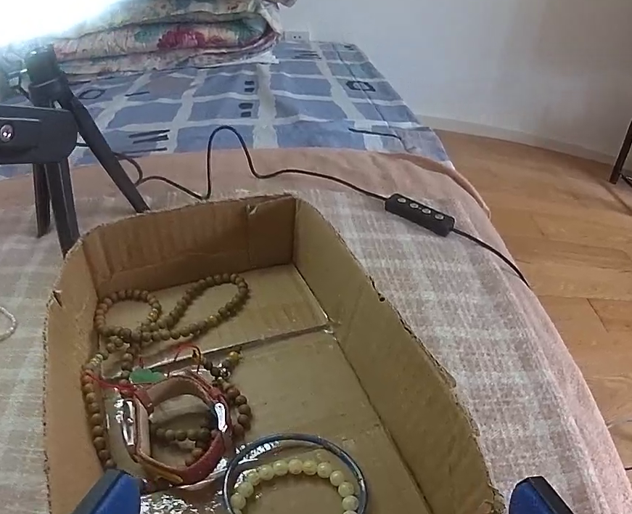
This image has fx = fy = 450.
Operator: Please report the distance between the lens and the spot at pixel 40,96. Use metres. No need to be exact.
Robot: About 0.28 m
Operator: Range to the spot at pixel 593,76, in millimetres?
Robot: About 1497 mm
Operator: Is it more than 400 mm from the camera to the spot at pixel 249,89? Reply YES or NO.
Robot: YES
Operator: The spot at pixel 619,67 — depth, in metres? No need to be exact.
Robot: About 1.45 m
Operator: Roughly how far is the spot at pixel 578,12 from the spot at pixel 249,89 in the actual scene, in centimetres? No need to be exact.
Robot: About 140 cm
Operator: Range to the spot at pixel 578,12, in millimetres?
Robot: About 1338 mm
